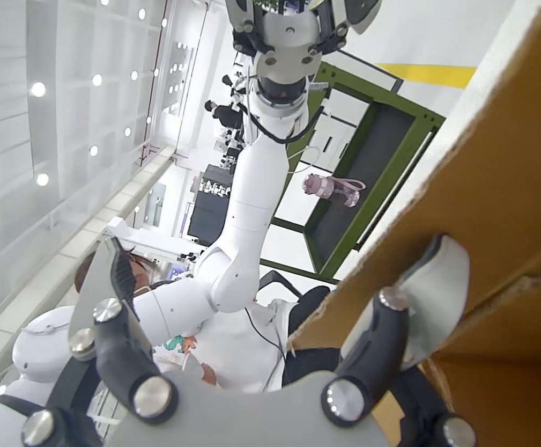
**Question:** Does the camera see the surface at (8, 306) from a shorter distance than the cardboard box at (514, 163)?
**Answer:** No.

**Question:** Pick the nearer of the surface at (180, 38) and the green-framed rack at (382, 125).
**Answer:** The green-framed rack at (382, 125).

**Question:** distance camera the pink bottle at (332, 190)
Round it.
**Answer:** Around 93 centimeters.

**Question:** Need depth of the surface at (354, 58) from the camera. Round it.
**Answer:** Around 138 centimeters.

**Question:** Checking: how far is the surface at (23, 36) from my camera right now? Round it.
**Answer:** Around 316 centimeters.

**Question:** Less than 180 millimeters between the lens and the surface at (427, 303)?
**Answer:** Yes.

